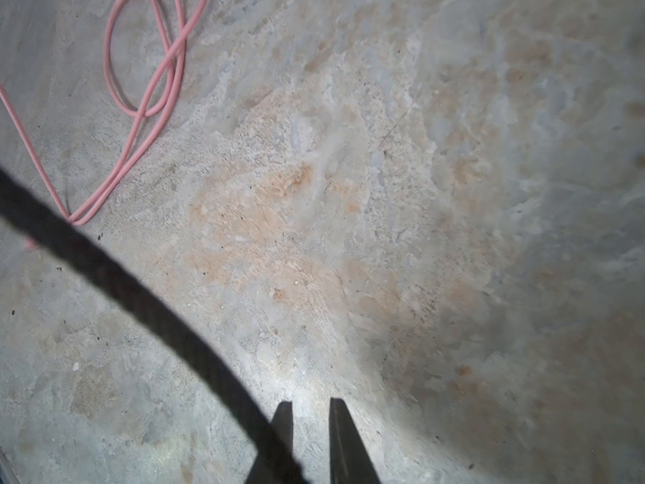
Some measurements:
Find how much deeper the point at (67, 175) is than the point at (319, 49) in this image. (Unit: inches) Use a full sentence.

Subtracting the depth of the point at (319, 49) from that of the point at (67, 175) gives 3.4 in.

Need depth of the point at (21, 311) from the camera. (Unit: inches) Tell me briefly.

The point at (21, 311) is at a depth of 10.0 in.

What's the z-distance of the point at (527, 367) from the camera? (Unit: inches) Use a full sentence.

The image puts the point at (527, 367) at a depth of 4.2 in.

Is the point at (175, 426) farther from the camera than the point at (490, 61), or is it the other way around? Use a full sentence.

Between the point at (175, 426) and the point at (490, 61), the one lying at greater depth is the point at (175, 426).

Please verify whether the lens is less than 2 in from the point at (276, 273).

no

